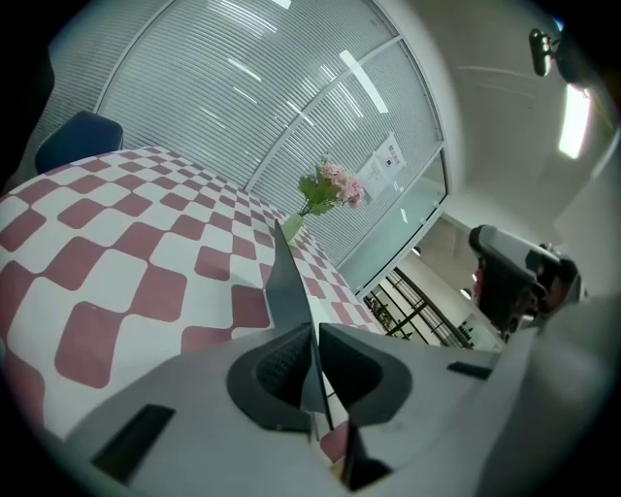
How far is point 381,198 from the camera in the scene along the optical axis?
46.69 inches

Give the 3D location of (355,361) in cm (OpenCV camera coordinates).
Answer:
(2.5, 6.3, 6.8)

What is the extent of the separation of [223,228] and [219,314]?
9.97 inches

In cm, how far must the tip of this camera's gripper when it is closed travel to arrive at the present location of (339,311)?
33.4

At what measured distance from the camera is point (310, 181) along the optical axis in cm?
44.8

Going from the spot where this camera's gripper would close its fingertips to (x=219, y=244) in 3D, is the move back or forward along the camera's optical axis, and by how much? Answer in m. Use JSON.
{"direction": "forward", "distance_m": 0.188}

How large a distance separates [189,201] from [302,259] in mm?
412

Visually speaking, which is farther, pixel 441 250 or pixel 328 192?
pixel 441 250

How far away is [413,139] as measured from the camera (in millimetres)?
917

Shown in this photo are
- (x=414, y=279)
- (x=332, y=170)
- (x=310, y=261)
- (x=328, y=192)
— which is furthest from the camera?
(x=414, y=279)

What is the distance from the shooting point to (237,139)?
1.952 feet

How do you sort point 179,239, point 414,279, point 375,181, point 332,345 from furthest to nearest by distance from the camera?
point 414,279 → point 375,181 → point 179,239 → point 332,345

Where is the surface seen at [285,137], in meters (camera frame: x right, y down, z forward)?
(-0.141, -0.611, 0.667)

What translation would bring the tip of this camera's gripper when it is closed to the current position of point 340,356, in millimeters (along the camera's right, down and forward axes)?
(10, 15, -29)

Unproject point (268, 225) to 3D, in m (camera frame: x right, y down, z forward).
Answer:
(-0.179, -0.100, 0.582)

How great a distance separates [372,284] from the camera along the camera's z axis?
82.09 inches

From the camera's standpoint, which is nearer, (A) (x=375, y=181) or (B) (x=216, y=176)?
(B) (x=216, y=176)

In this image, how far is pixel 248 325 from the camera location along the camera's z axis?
20.0 cm

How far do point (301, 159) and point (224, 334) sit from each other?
904 mm

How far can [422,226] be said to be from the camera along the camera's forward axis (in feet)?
5.833

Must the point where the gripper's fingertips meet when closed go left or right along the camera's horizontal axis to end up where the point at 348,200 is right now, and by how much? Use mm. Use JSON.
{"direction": "right", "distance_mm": 114}

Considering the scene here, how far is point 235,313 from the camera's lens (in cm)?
20.2

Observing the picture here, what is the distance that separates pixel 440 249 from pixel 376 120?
16.431ft

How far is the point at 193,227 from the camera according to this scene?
0.272m

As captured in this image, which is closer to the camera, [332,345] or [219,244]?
[332,345]

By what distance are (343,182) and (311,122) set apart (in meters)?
0.624

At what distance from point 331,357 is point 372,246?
2100mm
